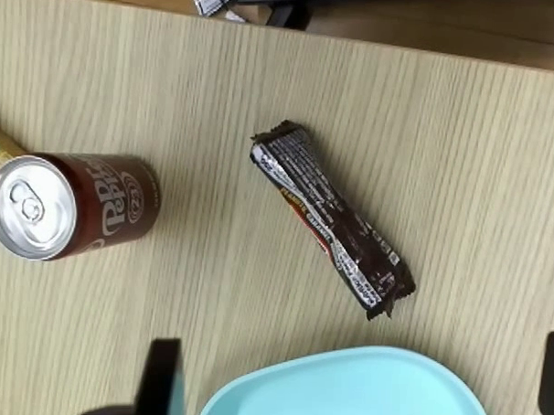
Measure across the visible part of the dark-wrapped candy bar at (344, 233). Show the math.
Actual span ≈ 12.1 cm
Edges: (269, 130), (395, 302)
Apparent span = √((395 − 269)² + (302 − 130)²) = 213 px
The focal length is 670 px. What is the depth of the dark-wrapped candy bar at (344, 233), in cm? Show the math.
Distance = focal length × actual span / apparent span = 670 × 12.1 / 213 = 38.1 cm
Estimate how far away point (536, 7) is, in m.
0.99
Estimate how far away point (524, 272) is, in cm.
37.5
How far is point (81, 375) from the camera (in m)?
0.47
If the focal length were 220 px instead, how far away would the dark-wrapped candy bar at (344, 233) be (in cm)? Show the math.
Distance = focal length × actual span / apparent span = 220 × 12.1 / 213 = 12.5 cm
